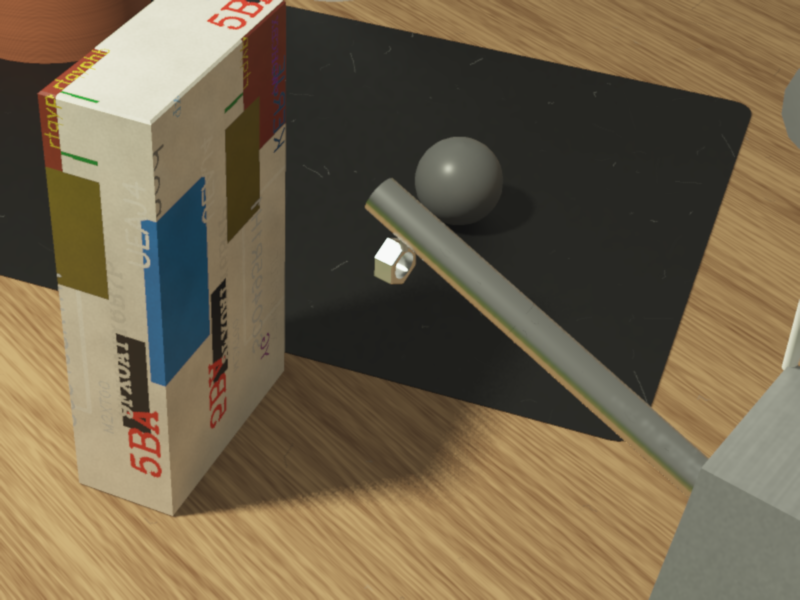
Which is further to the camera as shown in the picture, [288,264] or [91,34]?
[91,34]

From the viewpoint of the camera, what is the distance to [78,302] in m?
0.507

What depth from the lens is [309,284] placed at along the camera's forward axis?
0.663 metres

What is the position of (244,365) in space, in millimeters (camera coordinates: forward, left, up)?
(575, 58, -24)

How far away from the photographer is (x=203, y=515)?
55.2cm

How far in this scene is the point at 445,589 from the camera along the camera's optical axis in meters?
0.530

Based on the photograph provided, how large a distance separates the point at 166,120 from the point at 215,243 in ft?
0.225

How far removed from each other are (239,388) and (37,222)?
166 mm

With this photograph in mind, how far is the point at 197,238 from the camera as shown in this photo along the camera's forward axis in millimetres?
504

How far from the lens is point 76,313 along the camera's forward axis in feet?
1.674

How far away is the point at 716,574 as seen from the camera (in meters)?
0.184

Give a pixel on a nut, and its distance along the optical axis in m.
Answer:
(394,262), 0.360 m

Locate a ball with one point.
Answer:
(459,180)

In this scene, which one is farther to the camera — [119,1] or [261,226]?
[119,1]

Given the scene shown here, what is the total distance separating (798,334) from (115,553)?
1.258 feet

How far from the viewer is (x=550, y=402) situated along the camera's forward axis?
0.610 m

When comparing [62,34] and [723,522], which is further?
[62,34]

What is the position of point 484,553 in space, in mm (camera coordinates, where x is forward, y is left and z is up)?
(544, -30, -90)

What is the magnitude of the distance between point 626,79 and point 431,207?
0.186m
